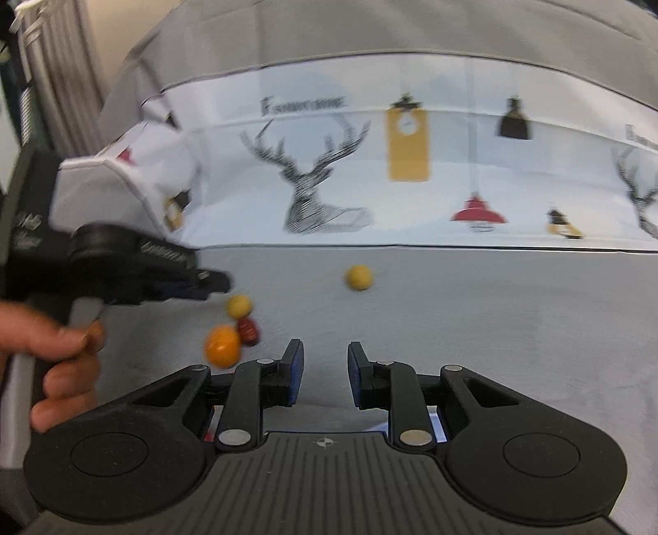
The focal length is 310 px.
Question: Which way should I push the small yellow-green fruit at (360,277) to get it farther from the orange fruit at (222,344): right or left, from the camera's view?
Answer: Right.

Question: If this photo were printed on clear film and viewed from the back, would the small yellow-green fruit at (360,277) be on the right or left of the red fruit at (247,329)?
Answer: Left.

